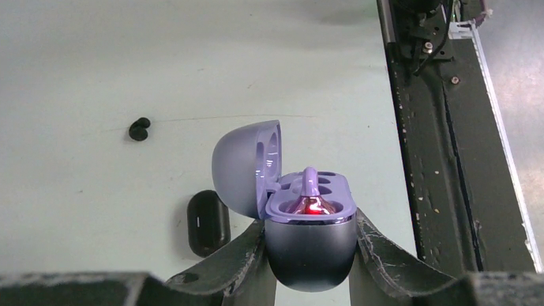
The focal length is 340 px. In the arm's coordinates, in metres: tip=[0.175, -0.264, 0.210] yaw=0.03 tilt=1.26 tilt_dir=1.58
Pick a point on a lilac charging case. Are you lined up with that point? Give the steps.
Lilac charging case: pixel (310, 259)
Going straight down, the gripper lands at: (315, 216)
Gap right in the image: about -0.004 m
Gap up in the image: about -0.025 m
Image right, in the arm's axes = (cos(yaw), sin(yaw)) = (cos(0.03), sin(0.03)) = (1.000, 0.030)
Image up, in the arm's axes = (-sin(yaw), cos(yaw)) = (-0.030, 1.000)
Move = gap right * image right + gap up * image up = -0.004 * (1.000, 0.030) + (-0.025) * (-0.030, 1.000) = (-0.003, -0.025) m
New position = tip + move = (0.175, -0.264) + (-0.003, -0.025) = (0.172, -0.289) m
Length of the move = sqrt((-0.003)^2 + (-0.025)^2) = 0.025 m
Lined up (within 0.02 m)? 0.025 >= 0.02, so no
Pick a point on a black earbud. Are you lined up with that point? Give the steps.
Black earbud: pixel (139, 129)
Going straight down, the gripper lands at: (315, 216)
Gap right in the image: about -0.180 m
Gap up in the image: about 0.142 m
Image right, in the arm's axes = (cos(yaw), sin(yaw)) = (cos(0.03), sin(0.03)) = (1.000, 0.030)
Image up, in the arm's axes = (-sin(yaw), cos(yaw)) = (-0.030, 1.000)
Move = gap right * image right + gap up * image up = -0.180 * (1.000, 0.030) + 0.142 * (-0.030, 1.000) = (-0.184, 0.137) m
New position = tip + move = (0.175, -0.264) + (-0.184, 0.137) = (-0.009, -0.127) m
Length of the move = sqrt((-0.184)^2 + 0.137^2) = 0.229 m
Lined up (within 0.02 m)? 0.229 >= 0.02, so no
